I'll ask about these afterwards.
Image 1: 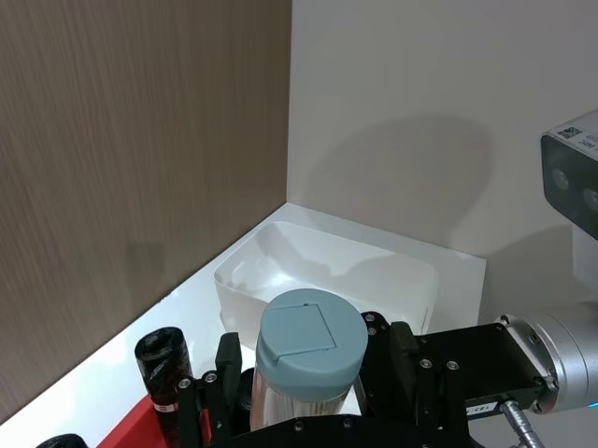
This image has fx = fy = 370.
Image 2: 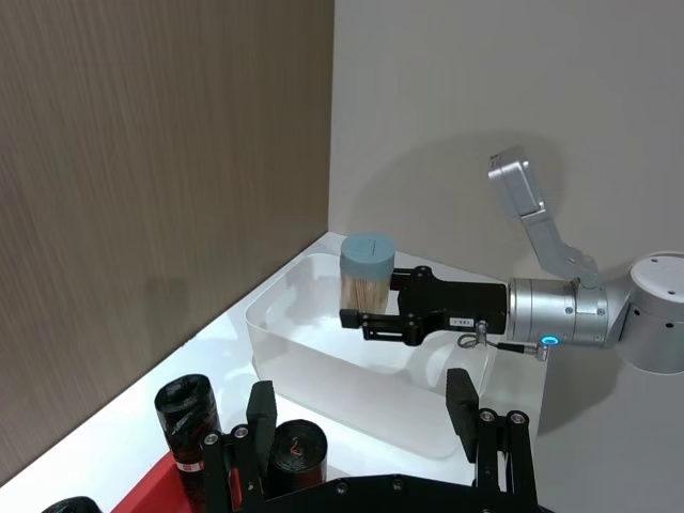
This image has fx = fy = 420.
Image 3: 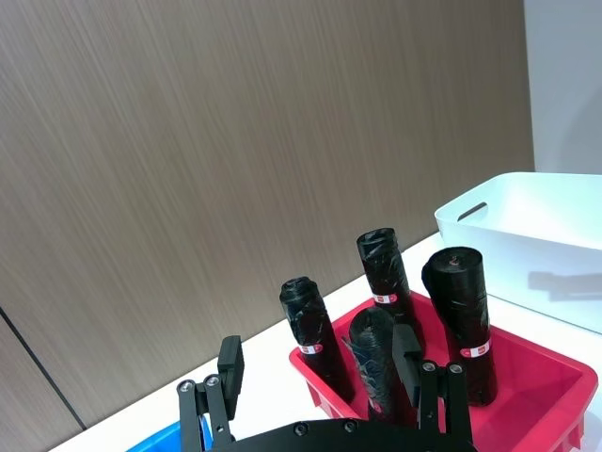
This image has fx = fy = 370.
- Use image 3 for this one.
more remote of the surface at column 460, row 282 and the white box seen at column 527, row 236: white box seen at column 527, row 236
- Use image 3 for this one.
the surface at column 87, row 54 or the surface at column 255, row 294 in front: surface at column 87, row 54
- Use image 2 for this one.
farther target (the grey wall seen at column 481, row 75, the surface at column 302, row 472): grey wall seen at column 481, row 75
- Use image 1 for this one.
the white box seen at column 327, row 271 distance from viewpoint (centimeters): 66.4
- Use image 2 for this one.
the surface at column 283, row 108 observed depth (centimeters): 70.4
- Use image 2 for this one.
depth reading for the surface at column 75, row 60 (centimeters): 39.7
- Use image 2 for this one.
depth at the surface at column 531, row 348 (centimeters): 38.4
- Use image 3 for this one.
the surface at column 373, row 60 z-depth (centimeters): 61.8
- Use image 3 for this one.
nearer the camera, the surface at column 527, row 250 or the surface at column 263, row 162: surface at column 527, row 250
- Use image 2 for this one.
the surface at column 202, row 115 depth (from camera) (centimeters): 55.3
